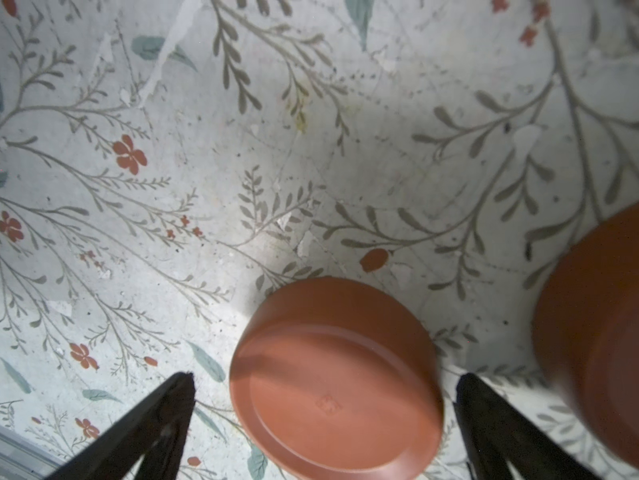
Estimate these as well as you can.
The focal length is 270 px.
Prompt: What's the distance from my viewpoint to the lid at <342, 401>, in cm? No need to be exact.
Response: around 9 centimeters

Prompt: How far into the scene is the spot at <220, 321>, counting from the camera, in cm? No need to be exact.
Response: around 13 centimeters

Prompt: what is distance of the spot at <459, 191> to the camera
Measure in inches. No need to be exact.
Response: around 3 inches

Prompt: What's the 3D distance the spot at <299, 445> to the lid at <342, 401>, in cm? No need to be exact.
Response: around 3 centimeters

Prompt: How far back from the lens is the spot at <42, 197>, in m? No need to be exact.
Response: around 0.13 meters

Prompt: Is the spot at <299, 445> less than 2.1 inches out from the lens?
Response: no

